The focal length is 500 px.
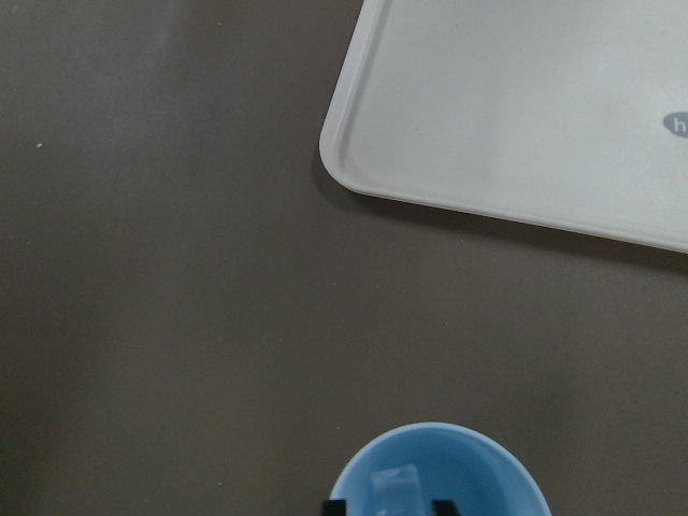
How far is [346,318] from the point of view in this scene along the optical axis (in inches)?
10.97

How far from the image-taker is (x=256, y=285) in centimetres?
29.4

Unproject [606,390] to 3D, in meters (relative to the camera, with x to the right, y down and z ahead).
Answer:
(0.129, 0.066, 0.245)

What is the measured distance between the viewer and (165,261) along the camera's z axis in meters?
0.310

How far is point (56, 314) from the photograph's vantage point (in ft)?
1.023

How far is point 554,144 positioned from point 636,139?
0.044 m

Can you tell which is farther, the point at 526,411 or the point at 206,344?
the point at 206,344

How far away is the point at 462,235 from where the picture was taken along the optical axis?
0.923 ft

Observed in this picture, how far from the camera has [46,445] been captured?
287 mm

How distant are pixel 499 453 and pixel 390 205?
0.147 m

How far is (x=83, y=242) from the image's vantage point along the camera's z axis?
1.065 ft

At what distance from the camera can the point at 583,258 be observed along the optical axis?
0.266m

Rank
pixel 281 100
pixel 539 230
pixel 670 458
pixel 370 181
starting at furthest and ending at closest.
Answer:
pixel 281 100, pixel 370 181, pixel 539 230, pixel 670 458

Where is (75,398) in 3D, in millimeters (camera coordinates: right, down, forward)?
(-159, 84, 292)

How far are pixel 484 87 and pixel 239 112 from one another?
0.160 meters

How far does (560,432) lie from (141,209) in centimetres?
27.8

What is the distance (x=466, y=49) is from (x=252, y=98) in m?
0.143

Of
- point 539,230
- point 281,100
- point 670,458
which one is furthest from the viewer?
point 281,100

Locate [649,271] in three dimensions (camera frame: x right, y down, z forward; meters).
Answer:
(0.158, 0.008, 0.258)

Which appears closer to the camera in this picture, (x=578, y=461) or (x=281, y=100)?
(x=578, y=461)

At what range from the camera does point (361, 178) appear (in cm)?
30.1

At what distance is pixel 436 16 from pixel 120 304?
27.5 centimetres
